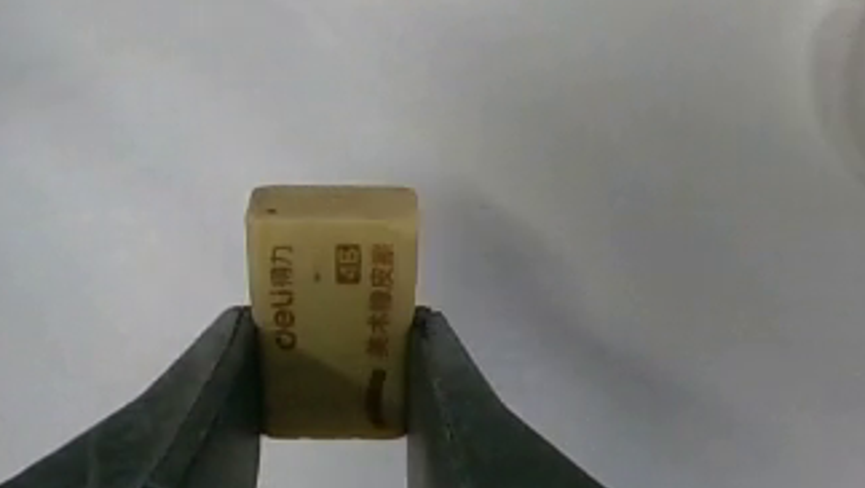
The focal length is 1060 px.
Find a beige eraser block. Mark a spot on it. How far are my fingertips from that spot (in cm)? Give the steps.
Where the fingertips would meet: at (332, 337), depth: about 14.9 cm
Beige eraser block: at (330, 248), depth: about 13.1 cm
Forward = object depth - fingertip depth = 13.1 - 14.9 = -1.8 cm
Right of the fingertips: about 0.0 cm
Down from the fingertips: about -1.3 cm
Total distance = sqrt(forward^2 + right^2 + down^2) = sqrt((-1.8)^2 + 0.0^2 + (-1.3)^2) = 2.2 cm
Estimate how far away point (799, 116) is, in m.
0.189
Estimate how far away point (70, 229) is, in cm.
21.0
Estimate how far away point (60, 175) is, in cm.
20.8
